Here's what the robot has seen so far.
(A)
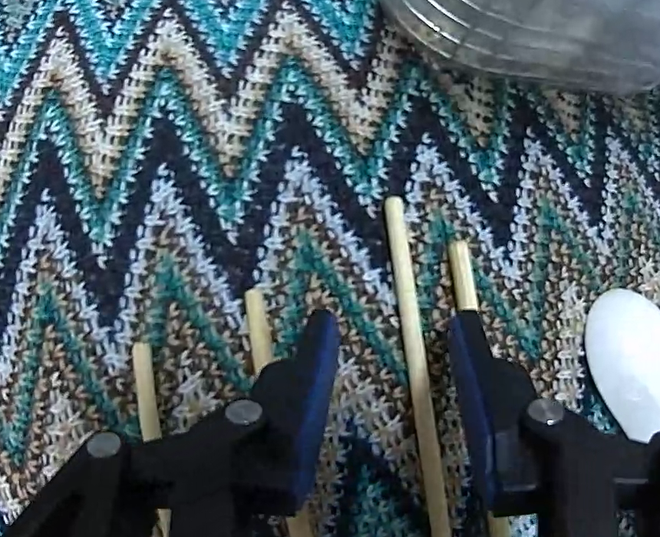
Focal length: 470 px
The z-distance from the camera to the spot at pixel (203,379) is 12.5 cm.
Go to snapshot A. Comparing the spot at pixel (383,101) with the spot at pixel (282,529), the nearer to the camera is the spot at pixel (282,529).
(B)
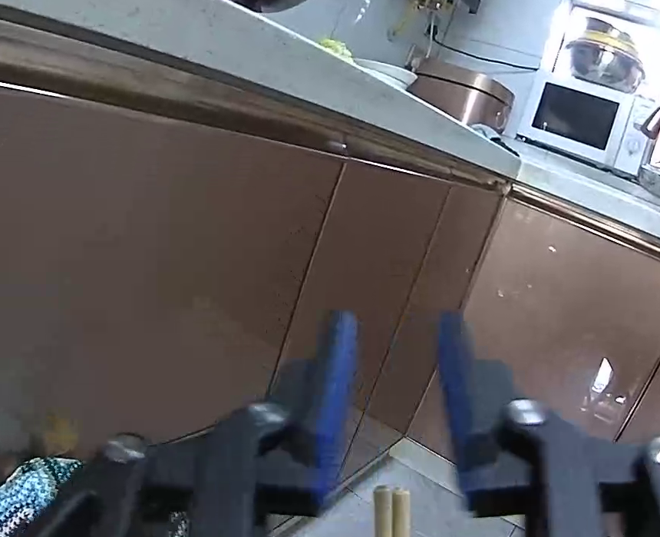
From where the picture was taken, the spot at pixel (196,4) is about 24.2 cm away.
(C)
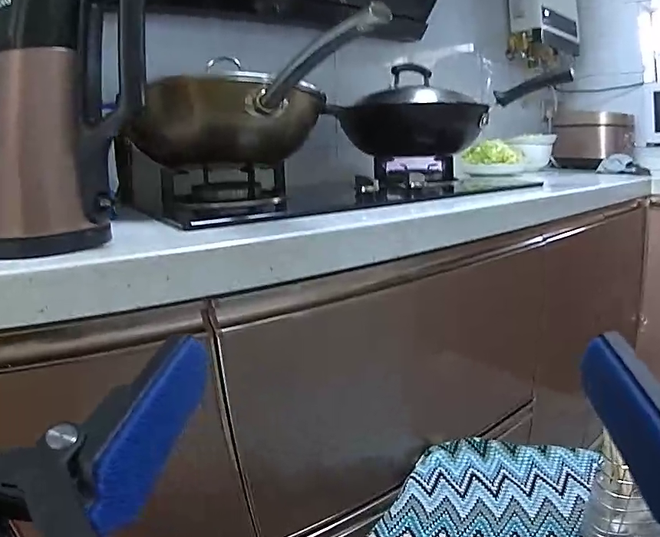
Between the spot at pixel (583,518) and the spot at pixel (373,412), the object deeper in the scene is the spot at pixel (373,412).
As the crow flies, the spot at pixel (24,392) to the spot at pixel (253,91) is 42.7 cm.
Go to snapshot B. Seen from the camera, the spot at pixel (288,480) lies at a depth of 7.4 cm.
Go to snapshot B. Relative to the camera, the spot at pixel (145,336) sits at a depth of 34.3 cm.
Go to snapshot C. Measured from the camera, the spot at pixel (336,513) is 56.4 cm away.
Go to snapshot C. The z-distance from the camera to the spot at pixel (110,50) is 80.6 cm.
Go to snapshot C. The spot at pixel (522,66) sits 154.0 cm from the camera.
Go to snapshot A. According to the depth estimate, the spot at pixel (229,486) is 6.9 cm from the camera.
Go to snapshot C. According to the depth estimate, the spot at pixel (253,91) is 55.2 cm from the camera.
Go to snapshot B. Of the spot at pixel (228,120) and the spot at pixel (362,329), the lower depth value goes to the spot at pixel (228,120).
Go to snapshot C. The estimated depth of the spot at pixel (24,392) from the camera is 33.5 cm.
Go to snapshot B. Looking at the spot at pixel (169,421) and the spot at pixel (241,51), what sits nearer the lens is the spot at pixel (241,51).
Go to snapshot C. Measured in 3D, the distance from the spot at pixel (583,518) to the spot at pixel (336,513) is 30.5 cm.
